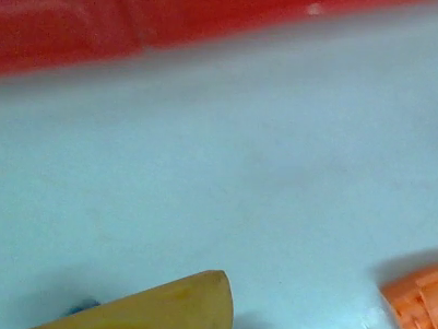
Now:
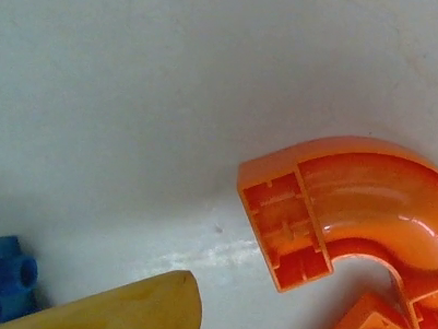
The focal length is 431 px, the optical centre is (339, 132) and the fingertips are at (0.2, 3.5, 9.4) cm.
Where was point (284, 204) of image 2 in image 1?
[414, 310]
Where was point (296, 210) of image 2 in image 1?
[421, 312]
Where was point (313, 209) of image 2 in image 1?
[430, 310]
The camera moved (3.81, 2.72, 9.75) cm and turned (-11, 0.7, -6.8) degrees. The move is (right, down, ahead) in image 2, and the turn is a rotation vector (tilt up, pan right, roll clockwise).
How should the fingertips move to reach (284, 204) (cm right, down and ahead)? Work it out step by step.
In image 1: (414, 310)
Lens distortion: small
With the camera's turn undone = (414, 310) rotated by (11, -0.7, 6.8) degrees = (389, 226)
Parallax in x = 389 − 284 = 105 px
Pixels from centre = 389 − 339 = 50 px
Depth = (focal length × move right − pixels from centre × move ahead) / parallax = (431 × 3.81 − 50 × 9.75) / 105 = (1642.11 − 487.5) / 105 = 1154.61 / 105 = 11.0 cm
Right of the camera = (x − centre x) × depth / focal length = (284 − 339) × 11.0 / 431 = -1.4 cm
Down from the camera = (y − centre y) × depth / focal length = (204 − 132) × 11.0 / 431 = 1.8 cm
Offset = (right, down, depth) − fingertips = (-1.4, 1.8, 11.0) − (0.2, 3.5, 9.4) = (-1.6, -1.7, 1.6) cm
If I closed now, would that point be between the fingertips? no
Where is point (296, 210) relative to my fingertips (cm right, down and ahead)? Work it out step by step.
In image 1: (421, 312)
Lens distortion: small
With the camera's turn undone = (421, 312) rotated by (11, -0.7, 6.8) degrees = (395, 228)
Parallax in x = 395 − 296 = 99 px
Pixels from centre = 395 − 339 = 56 px
Depth = (focal length × move right − pixels from centre × move ahead) / parallax = (431 × 3.81 − 56 × 9.75) / 99 = (1642.11 − 546) / 99 = 1096.11 / 99 = 11.1 cm
Right of the camera = (x − centre x) × depth / focal length = (296 − 339) × 11.1 / 431 = -1.1 cm
Down from the camera = (y − centre y) × depth / focal length = (210 − 132) × 11.1 / 431 = 2.0 cm
Offset = (right, down, depth) − fingertips = (-1.1, 2.0, 11.1) − (0.2, 3.5, 9.4) = (-1.3, -1.5, 1.7) cm
If I closed now, would that point be between the fingertips? no
